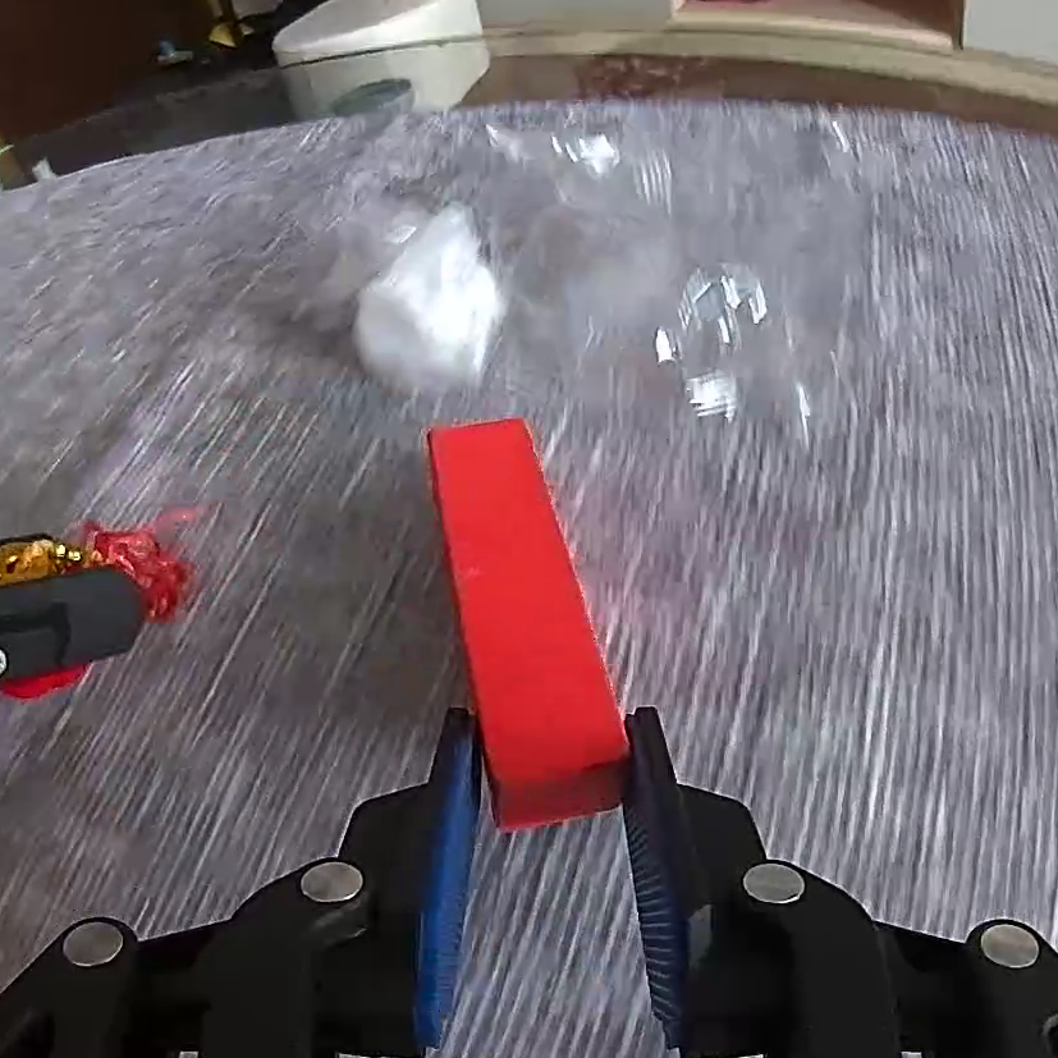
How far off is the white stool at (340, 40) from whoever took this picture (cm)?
Estimated at 95.7 centimeters.
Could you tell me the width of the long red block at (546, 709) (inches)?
About 0.8 inches, judging by the image.
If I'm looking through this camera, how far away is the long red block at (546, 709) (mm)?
Its depth is about 112 millimeters.
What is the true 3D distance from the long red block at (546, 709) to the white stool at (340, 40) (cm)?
I get 117.4 centimeters.
